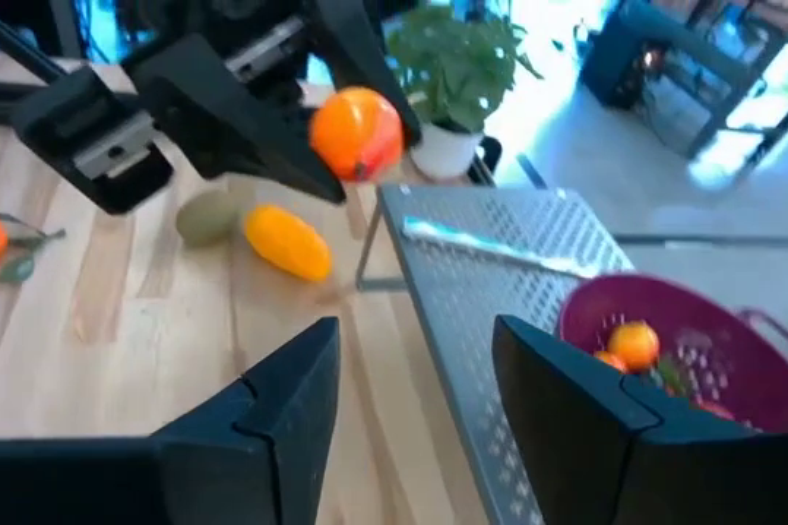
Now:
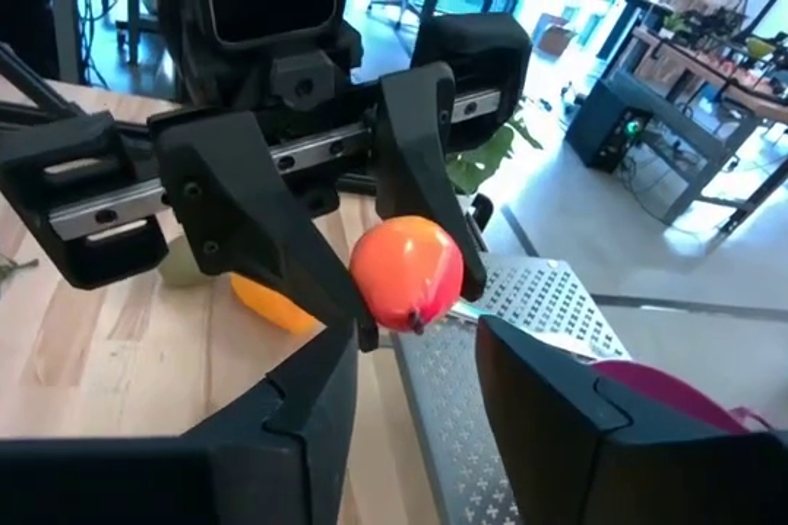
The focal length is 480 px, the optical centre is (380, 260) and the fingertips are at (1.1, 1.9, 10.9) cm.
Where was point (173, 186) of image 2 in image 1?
[159, 114]
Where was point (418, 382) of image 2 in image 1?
[437, 325]
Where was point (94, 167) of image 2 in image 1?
[93, 113]
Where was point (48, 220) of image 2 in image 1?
[74, 165]
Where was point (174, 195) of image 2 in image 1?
[162, 120]
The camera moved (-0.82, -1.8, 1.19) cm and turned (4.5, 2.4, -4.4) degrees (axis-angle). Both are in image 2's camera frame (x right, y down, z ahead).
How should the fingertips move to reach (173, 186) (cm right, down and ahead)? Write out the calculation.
In image 1: (159, 114)
Lens distortion: small
Corrected for the turn = (159, 114) rotated by (-4.5, -2.4, 4.4) degrees = (150, 135)
Disparity in y = 135 - 186 = -51 px
Pixels from centre = 135 - 260 = -125 px
Depth = (focal length * move down - pixels from centre * move ahead) / disparity = (480 * (-1.8) - (-125) * 1.19) / (-51) = (-864 - (-148.75)) / (-51) = -715.25 / (-51) = 14.0 cm
Right of the camera = (x - centre x) * depth / focal length = (173 - 380) * 14.0 / 480 = -6.0 cm
Down from the camera = (y - centre y) * depth / focal length = (186 - 260) * 14.0 / 480 = -2.2 cm
From the fingertips = (right, down, depth) - fingertips = (-6.0, -2.2, 14.0) - (1.1, 1.9, 10.9) = (-7.1, -4.1, 3.1) cm
If I closed now, would that point be between the fingertips? no
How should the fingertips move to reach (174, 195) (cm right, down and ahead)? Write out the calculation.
In image 1: (162, 120)
Lens distortion: small
Corrected for the turn = (162, 120) rotated by (-4.5, -2.4, 4.4) degrees = (152, 141)
Disparity in y = 141 - 195 = -54 px
Pixels from centre = 141 - 260 = -119 px
Depth = (focal length * move down - pixels from centre * move ahead) / disparity = (480 * (-1.8) - (-119) * 1.19) / (-54) = (-864 - (-141.61)) / (-54) = -722.39 / (-54) = 13.4 cm
Right of the camera = (x - centre x) * depth / focal length = (174 - 380) * 13.4 / 480 = -5.8 cm
Down from the camera = (y - centre y) * depth / focal length = (195 - 260) * 13.4 / 480 = -1.8 cm
From the fingertips = (right, down, depth) - fingertips = (-5.8, -1.8, 13.4) - (1.1, 1.9, 10.9) = (-6.9, -3.7, 2.5) cm
If I closed now, would that point be between the fingertips? no
